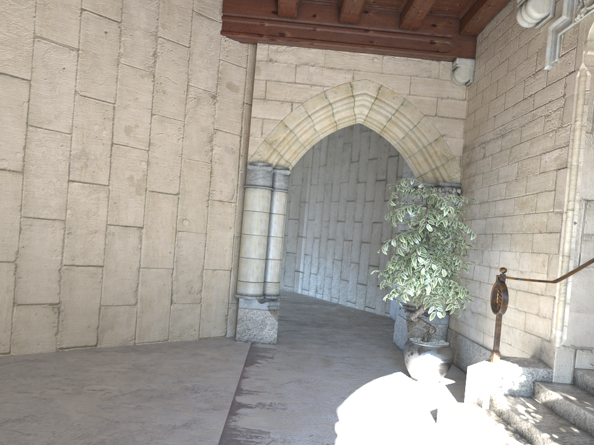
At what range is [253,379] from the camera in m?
3.76

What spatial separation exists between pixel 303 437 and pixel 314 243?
23.0ft

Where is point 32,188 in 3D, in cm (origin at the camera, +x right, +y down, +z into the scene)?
(-199, -44, 387)

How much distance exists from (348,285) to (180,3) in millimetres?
5299

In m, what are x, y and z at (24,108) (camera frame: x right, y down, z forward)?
(-2.01, -1.02, 3.79)

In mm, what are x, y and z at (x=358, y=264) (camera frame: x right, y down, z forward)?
(1006, 298, 8443)

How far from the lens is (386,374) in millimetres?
4247

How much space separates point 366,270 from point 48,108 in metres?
5.48

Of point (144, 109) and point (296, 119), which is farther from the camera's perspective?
point (296, 119)

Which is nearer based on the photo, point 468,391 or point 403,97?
point 468,391

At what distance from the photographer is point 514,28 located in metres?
4.15

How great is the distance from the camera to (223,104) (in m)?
4.98

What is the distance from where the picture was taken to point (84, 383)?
333 cm

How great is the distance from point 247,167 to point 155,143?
0.92 metres

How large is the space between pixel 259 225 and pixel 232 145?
2.75 ft

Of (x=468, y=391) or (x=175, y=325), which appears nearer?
(x=468, y=391)

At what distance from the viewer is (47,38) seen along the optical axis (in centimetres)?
386

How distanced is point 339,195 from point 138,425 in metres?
6.77

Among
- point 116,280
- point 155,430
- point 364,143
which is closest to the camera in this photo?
point 155,430

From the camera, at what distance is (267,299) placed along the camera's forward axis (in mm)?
5166

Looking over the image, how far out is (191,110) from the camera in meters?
4.75

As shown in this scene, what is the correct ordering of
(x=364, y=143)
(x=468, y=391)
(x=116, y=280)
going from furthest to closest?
(x=364, y=143) > (x=116, y=280) > (x=468, y=391)

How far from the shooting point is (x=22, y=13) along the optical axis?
3.74 m
